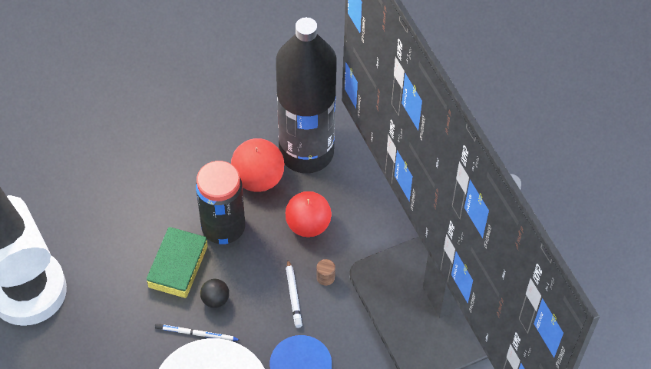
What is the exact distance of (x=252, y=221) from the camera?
6.564 feet

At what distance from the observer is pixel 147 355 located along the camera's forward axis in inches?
73.95

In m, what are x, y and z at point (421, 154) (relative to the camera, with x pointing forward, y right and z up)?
(1.678, 0.124, 0.038)

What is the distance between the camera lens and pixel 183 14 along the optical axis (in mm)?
2217

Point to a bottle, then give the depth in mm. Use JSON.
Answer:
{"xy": [306, 99], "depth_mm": 1881}

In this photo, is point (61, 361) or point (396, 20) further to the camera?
point (61, 361)

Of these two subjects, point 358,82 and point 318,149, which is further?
point 318,149

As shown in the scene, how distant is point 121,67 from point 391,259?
570mm

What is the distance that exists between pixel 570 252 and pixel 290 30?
607 millimetres

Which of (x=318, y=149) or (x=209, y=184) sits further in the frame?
(x=318, y=149)

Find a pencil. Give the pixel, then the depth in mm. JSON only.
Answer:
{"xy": [293, 295], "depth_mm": 1921}

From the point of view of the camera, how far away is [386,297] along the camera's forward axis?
1921 millimetres

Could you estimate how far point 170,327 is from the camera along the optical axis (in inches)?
74.56

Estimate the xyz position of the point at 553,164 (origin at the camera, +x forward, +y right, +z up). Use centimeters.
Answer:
(206.2, 36.2, 3.1)

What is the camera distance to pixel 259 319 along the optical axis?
1.91 metres

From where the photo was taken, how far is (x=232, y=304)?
1.92 metres

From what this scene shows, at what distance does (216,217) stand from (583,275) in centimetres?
55.9

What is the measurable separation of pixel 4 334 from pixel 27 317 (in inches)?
1.85

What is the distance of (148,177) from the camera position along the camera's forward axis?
2.04 metres
